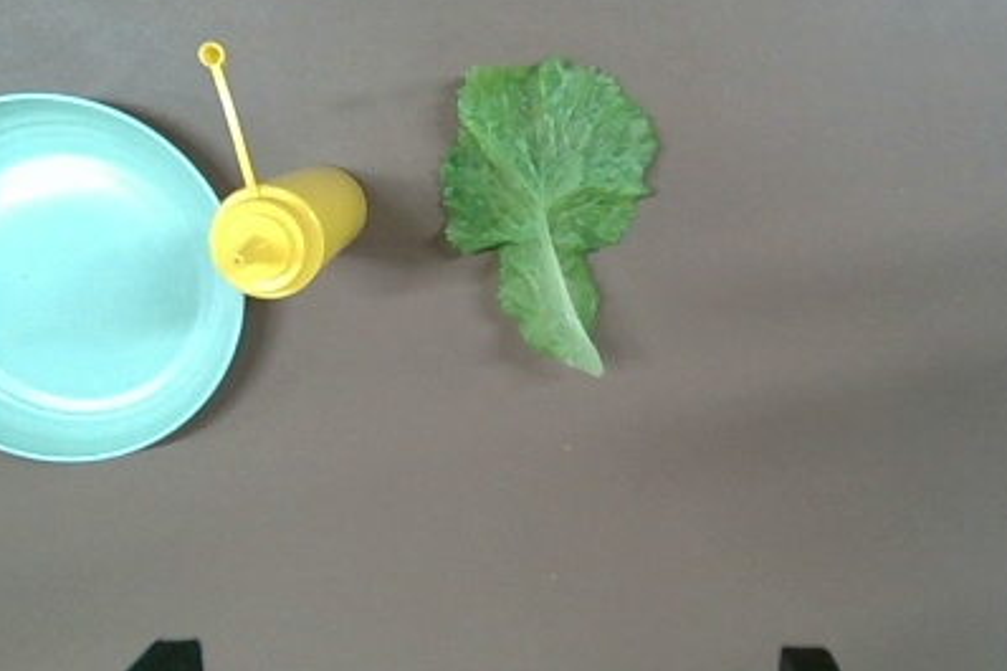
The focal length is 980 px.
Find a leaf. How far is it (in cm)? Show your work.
Pixel: (545, 168)
Edges: (509, 312), (574, 67)
Apparent size = √((574 - 509)² + (312 - 67)²) = 253 px
True size ≈ 13.8 cm
Depth = focal length · true size / apparent size = 980 · 13.8 / 253 = 53.5 cm
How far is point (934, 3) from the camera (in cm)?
54.2
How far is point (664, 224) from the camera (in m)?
0.557
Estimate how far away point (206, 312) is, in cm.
53.9
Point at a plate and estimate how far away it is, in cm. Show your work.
Pixel: (44, 294)
Edges: (1, 96), (94, 459)
Apparent size = √((94 - 1)² + (459 - 96)²) = 375 px
True size ≈ 19.8 cm
Depth = focal length · true size / apparent size = 980 · 19.8 / 375 = 51.7 cm
